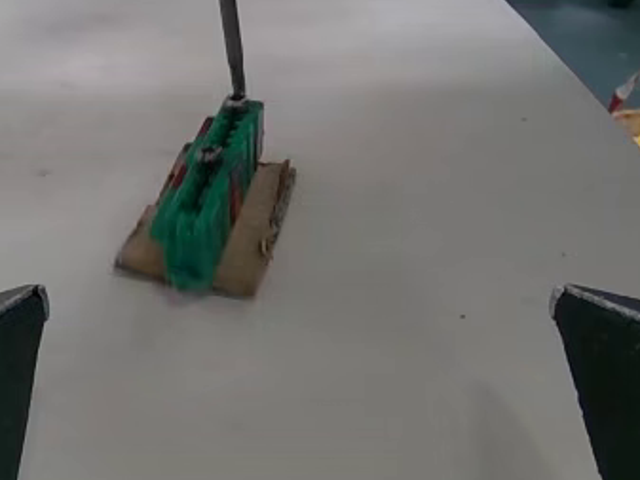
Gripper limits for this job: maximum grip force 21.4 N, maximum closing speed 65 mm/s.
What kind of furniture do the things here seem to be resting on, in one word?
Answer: Table
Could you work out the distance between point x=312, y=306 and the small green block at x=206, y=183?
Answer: Approx. 0.031 m
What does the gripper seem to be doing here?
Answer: Possibly reaching for the green object
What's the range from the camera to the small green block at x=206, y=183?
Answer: Approx. 0.140 m
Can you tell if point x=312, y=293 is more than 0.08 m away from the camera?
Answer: Yep
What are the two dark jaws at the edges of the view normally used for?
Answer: Gripping and picking up objects
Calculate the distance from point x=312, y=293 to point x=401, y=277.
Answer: Approx. 0.017 m
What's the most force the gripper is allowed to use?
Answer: The maximum grip force is 21.4 N.
